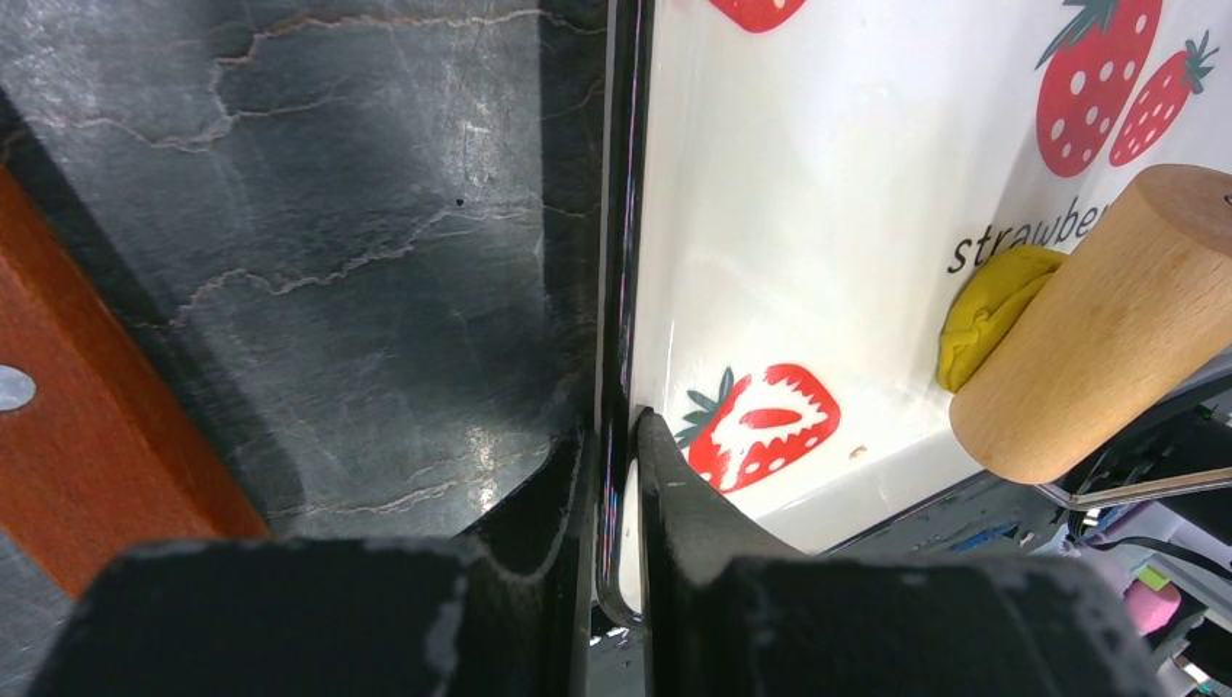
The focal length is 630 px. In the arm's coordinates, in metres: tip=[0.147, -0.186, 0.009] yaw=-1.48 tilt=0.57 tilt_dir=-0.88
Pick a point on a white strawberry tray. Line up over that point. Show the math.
White strawberry tray: at (891, 137)
Going straight down, the gripper lands at: (617, 428)
Gap right in the picture ≈ 0.074 m
Gap up in the picture ≈ 0.060 m
Picture right, in the arm's axes = (cos(yaw), sin(yaw)) = (cos(-1.48), sin(-1.48)) = (0.091, -0.996)
Picture up, in the arm's axes = (-sin(yaw), cos(yaw)) = (0.996, 0.091)
Move = gap right * picture right + gap up * picture up = 0.074 * (0.091, -0.996) + 0.060 * (0.996, 0.091) = (0.066, -0.068) m
Target = tip + move = (0.147, -0.186) + (0.066, -0.068) = (0.213, -0.254) m
Distance to move = sqrt(0.066^2 + (-0.068)^2) = 0.095 m
Lined up before moving (within 0.02 m)? 0.095 >= 0.02, so no
